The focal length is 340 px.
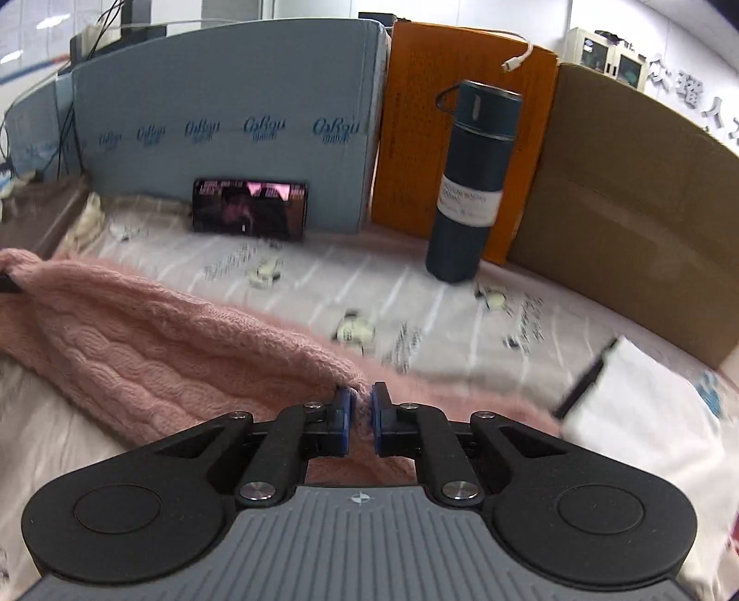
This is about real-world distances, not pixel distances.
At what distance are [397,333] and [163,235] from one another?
0.341 metres

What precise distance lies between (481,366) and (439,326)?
7.6 cm

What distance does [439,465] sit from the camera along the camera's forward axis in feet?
0.215

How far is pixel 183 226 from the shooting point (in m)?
0.429

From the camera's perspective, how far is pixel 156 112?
1.135 feet

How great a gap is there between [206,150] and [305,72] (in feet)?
0.529

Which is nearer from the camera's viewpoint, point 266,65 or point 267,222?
point 266,65

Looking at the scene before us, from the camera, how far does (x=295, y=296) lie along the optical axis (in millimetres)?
325

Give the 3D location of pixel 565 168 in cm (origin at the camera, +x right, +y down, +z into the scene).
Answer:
(24.1, -16.2, 32.4)

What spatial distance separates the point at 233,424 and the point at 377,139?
1.299 feet

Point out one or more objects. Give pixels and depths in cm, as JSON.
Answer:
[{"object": "white garment", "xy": [646, 406], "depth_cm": 21.7}]

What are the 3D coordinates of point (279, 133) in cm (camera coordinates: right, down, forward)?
(-9.2, -20.5, 36.3)

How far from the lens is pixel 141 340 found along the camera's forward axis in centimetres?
15.3

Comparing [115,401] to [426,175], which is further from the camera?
[426,175]

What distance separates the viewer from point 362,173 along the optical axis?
1.278 feet

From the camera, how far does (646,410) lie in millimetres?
214

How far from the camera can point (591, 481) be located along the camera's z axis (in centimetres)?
5.1

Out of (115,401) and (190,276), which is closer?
(115,401)
